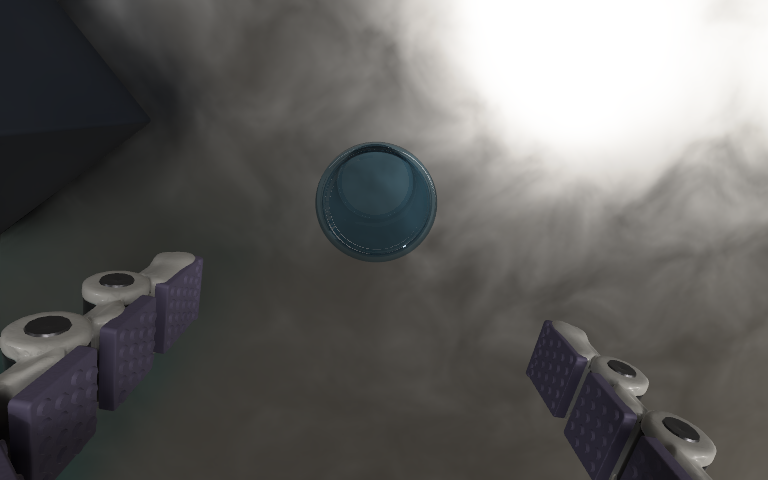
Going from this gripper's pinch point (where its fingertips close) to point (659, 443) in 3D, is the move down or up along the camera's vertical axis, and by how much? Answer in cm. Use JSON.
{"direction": "down", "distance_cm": 1.9}

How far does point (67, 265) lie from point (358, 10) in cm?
24.8

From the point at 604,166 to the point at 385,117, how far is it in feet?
0.470

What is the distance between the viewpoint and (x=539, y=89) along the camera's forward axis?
257mm

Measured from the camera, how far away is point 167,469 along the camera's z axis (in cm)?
33.8

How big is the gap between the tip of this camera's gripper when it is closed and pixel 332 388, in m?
0.195

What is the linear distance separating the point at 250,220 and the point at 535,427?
267 mm

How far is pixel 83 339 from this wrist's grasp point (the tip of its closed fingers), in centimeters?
8.3

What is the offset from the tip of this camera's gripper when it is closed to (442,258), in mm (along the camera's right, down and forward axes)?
(43, -14, 142)

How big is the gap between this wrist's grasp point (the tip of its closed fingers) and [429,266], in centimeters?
14.8

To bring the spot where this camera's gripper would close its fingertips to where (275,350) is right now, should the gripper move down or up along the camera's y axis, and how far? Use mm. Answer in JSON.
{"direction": "down", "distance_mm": 53}

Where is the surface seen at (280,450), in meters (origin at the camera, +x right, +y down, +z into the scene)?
(-0.081, 0.165, 0.336)

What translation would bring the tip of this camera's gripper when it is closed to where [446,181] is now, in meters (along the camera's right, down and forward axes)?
(0.043, -0.064, 0.126)

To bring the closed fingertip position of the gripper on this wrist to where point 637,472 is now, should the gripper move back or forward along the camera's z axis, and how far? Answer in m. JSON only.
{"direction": "back", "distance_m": 0.050}

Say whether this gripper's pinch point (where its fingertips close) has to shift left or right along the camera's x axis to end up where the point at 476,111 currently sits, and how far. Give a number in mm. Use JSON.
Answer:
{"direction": "right", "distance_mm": 60}

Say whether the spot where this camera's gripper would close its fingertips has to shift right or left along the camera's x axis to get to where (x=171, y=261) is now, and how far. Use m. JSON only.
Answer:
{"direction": "left", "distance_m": 0.060}

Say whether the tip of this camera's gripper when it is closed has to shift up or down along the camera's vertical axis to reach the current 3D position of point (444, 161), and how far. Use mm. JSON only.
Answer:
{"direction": "up", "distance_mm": 76}

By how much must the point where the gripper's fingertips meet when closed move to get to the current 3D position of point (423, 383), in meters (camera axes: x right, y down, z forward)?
(0.033, 0.081, 0.173)

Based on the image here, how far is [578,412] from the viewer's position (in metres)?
0.121

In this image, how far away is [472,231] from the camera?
0.932 ft
